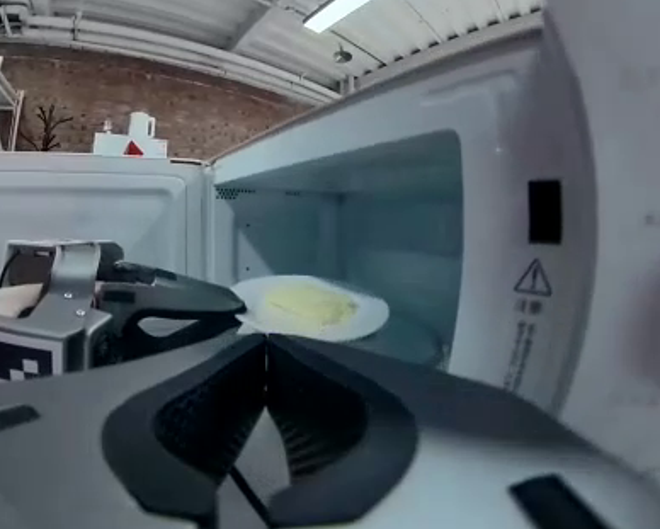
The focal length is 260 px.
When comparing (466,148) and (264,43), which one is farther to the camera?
(264,43)

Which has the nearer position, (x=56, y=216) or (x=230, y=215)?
(x=56, y=216)

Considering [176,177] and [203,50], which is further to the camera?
[203,50]

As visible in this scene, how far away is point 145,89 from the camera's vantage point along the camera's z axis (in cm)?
157.9

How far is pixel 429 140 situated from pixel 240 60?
2646 millimetres

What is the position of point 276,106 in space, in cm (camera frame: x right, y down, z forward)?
(-57.8, -188.1, 263.5)

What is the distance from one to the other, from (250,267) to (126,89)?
2.518m

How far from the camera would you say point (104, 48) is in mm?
1093

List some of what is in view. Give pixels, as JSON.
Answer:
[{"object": "plate", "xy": [308, 310]}]

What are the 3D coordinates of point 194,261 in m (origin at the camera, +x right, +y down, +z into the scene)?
(-0.164, 0.001, 0.287)

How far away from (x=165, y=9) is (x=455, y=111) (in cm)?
279.0

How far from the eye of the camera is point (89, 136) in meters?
1.354

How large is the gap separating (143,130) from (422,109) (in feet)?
6.751

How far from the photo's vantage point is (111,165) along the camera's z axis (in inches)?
7.57

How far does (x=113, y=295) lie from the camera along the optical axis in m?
0.124

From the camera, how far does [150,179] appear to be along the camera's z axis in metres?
0.228

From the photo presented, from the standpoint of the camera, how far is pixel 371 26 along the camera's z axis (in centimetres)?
187.2

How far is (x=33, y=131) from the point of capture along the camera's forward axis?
3.246ft
